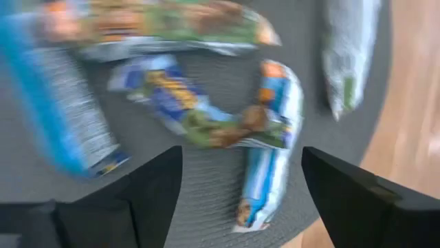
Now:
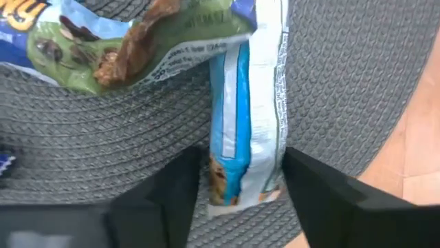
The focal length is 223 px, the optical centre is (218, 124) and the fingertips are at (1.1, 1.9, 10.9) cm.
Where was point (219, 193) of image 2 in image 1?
[244, 219]
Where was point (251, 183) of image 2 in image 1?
[261, 216]
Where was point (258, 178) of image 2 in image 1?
[265, 214]
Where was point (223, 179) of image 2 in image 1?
[248, 211]
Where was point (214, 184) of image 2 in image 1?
[242, 213]
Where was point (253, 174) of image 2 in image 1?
[264, 211]
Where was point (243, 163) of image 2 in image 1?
[260, 204]
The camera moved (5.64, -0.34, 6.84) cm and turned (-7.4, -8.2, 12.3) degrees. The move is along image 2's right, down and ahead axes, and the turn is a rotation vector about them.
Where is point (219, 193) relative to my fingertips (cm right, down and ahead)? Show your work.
In image 1: (244, 219)
Lens distortion: small
Corrected for the turn = (244, 219) rotated by (7.4, 8.2, -12.3) degrees = (292, 178)
Disparity in x = 292 - 219 = 73 px
Pixels from centre = 292 - 218 = 74 px
Depth = (focal length · move right - pixels from centre · move ahead) / disparity = (223 · 5.64 - 74 · 6.84) / 73 = (1257.72 - 506.16) / 73 = 751.56 / 73 = 10.3 cm
Right of the camera = (x - centre x) · depth / focal length = (219 - 218) · 10.3 / 223 = 0.0 cm
Down from the camera = (y - centre y) · depth / focal length = (193 - 124) · 10.3 / 223 = 3.2 cm
From the fingertips = (right, down, depth) - fingertips = (0.0, 3.2, 10.3) - (1.1, 1.9, 10.9) = (-1.1, 1.3, -0.6) cm
Between the fingers? maybe
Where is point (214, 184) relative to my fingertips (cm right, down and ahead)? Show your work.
In image 1: (242, 213)
Lens distortion: small
Corrected for the turn = (242, 213) rotated by (7.4, 8.2, -12.3) degrees = (289, 173)
Disparity in x = 289 - 214 = 75 px
Pixels from centre = 289 - 218 = 71 px
Depth = (focal length · move right - pixels from centre · move ahead) / disparity = (223 · 5.64 - 71 · 6.84) / 75 = (1257.72 - 485.64) / 75 = 772.08 / 75 = 10.3 cm
Right of the camera = (x - centre x) · depth / focal length = (214 - 218) · 10.3 / 223 = -0.2 cm
Down from the camera = (y - centre y) · depth / focal length = (184 - 124) · 10.3 / 223 = 2.8 cm
From the fingertips = (right, down, depth) - fingertips = (-0.2, 2.8, 10.3) - (1.1, 1.9, 10.9) = (-1.3, 0.9, -0.6) cm
Between the fingers? yes
